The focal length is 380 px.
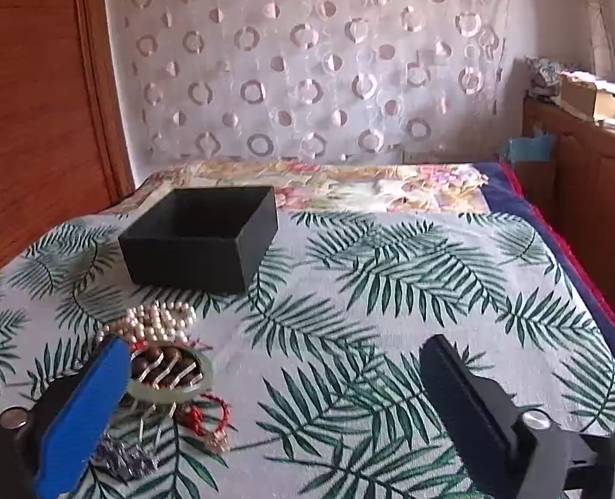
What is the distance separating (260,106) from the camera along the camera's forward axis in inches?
82.18

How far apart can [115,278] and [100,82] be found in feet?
3.999

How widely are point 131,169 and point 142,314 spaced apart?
236.2 cm

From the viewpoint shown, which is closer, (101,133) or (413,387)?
(413,387)

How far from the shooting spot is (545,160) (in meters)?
1.583

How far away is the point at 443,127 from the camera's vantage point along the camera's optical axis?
2.008 metres

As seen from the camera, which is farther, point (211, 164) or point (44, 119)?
point (211, 164)

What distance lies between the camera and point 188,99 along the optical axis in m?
2.099

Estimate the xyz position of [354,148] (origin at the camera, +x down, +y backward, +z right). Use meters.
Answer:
(-0.583, -2.160, 0.278)

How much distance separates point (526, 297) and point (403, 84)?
6.325 feet

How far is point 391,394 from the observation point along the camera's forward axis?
23.3cm

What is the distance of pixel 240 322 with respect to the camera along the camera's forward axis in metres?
0.309

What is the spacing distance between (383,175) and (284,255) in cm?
108.8

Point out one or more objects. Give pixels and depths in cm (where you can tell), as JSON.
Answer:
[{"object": "bangle", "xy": [170, 379]}, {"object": "pearls", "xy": [157, 319], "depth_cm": 29.8}, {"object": "red cord bracelet", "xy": [209, 415]}]

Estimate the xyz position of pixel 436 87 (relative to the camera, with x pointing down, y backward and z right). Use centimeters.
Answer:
(-89.1, -191.0, 73.3)

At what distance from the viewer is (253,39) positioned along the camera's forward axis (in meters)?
1.890

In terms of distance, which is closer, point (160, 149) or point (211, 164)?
point (211, 164)

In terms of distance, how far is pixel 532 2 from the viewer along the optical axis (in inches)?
61.40
